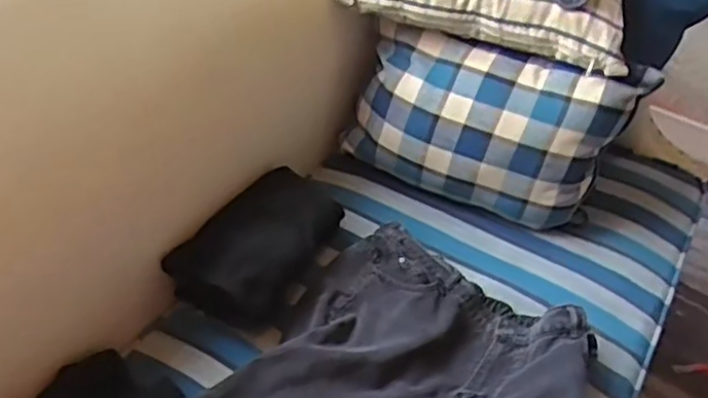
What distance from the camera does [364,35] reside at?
1.18 m

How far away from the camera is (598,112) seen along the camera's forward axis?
103.1 centimetres

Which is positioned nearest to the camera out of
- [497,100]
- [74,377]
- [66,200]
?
[74,377]

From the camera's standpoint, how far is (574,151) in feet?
3.49

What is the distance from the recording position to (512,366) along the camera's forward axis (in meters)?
0.97

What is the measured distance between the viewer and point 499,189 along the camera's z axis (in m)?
1.11

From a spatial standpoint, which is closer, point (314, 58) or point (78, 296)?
point (78, 296)

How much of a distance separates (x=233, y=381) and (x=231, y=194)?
342 millimetres

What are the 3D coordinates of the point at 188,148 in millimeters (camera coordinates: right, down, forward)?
(-259, -79, 1067)

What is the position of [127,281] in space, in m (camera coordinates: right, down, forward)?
(-0.345, 0.126, 1.041)

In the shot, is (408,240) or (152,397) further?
(408,240)

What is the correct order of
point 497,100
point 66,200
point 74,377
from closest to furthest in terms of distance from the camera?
point 74,377 < point 66,200 < point 497,100

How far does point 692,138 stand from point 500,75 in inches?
42.62

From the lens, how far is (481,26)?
3.412 ft

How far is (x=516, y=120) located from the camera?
1.05 metres

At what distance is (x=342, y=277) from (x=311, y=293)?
59mm

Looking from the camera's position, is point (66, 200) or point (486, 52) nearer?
point (66, 200)

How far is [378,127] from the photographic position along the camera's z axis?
1149mm

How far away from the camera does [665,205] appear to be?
124.9 centimetres

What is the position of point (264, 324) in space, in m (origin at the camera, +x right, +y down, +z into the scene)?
(-0.127, 0.178, 0.966)

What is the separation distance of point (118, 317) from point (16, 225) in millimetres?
213

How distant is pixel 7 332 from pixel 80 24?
42.5 centimetres

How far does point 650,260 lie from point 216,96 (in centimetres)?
77.6
